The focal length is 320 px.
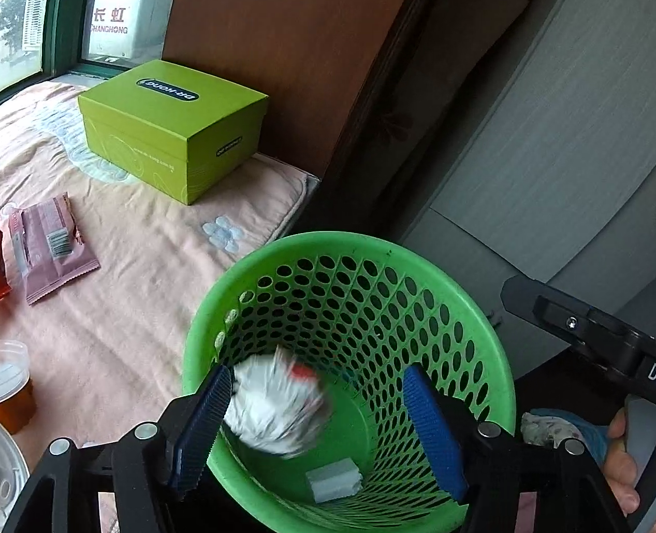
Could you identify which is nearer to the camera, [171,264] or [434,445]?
[434,445]

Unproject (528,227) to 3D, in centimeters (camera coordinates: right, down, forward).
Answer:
(43.6, -9.2, 59.1)

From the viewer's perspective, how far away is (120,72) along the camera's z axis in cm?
49.5

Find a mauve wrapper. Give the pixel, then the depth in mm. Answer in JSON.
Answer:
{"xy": [53, 251], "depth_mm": 206}

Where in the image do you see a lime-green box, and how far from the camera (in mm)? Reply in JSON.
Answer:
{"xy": [172, 127], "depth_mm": 254}

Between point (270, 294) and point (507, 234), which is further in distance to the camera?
point (507, 234)

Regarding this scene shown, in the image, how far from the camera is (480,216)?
0.62 meters

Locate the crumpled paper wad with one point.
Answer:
(278, 414)

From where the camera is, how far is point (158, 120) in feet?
0.84

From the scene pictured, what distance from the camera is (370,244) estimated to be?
309 millimetres

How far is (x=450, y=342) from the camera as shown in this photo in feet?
1.00

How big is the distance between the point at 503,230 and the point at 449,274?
0.597 feet

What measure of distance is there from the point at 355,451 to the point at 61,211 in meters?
0.46

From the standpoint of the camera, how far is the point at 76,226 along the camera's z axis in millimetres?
236

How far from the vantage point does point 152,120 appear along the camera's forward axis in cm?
25.4

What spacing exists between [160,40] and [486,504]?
1.17 metres

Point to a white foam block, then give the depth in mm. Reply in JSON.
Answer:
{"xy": [335, 480], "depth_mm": 310}

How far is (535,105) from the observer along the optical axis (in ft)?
1.43

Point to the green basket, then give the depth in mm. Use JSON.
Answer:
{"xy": [498, 380], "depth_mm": 242}

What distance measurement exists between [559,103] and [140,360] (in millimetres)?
710

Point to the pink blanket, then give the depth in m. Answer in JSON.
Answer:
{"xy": [135, 298], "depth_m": 0.228}

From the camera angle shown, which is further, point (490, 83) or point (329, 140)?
point (490, 83)

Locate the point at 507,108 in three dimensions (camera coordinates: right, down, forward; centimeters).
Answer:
(32.8, -29.3, 46.4)
